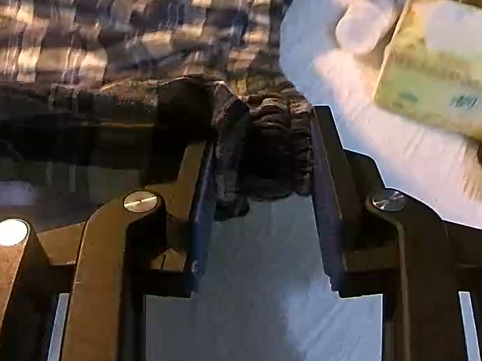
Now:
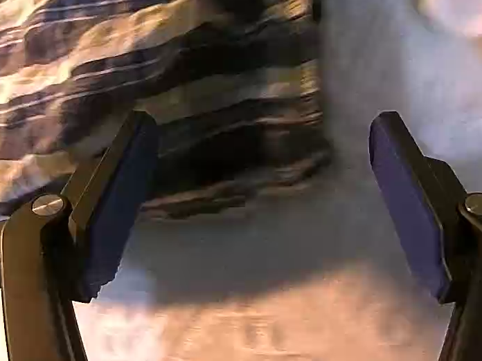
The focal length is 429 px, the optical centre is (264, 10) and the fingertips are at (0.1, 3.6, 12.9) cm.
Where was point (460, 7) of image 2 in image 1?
[352, 36]
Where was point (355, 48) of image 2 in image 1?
[292, 43]
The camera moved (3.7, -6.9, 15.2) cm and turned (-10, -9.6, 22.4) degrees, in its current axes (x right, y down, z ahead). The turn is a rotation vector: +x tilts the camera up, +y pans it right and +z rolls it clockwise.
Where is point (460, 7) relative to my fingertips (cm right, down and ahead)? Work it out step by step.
In image 1: (352, 36)
Lens distortion: large, but it has little effect on this depth
Without the rotation = (352, 36) rotated by (10, 9.6, -22.4) degrees = (419, -90)
Shift in y = -90 - 7 = -97 px
Pixels from centre = -90 - 10 = -100 px
Depth = (focal length * move down - pixels from centre * move ahead) / shift = (429 * (-6.9) - (-100) * 15.2) / (-97) = (-2960.1 - (-1520)) / (-97) = -1440.1 / (-97) = 14.8 cm
Right of the camera ~ 7.3 cm
Down from the camera ~ -0.1 cm
Offset = (right, down, depth) - fingertips = (7.3, -0.1, 14.8) - (0.1, 3.6, 12.9) = (7.2, -3.7, 1.9) cm
Between the fingers? no
